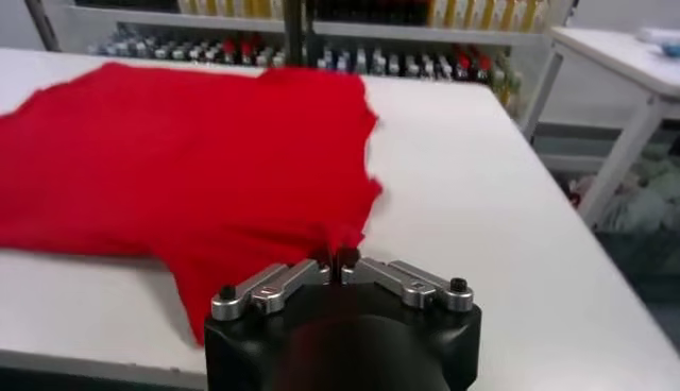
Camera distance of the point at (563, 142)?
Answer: 212.6cm.
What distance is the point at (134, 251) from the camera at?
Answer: 31.7cm.
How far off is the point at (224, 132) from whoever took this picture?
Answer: 49.6cm.
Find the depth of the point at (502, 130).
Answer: 56.0cm.
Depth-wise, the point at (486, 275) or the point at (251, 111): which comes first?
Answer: The point at (486, 275).
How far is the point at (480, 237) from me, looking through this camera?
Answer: 36.5cm.
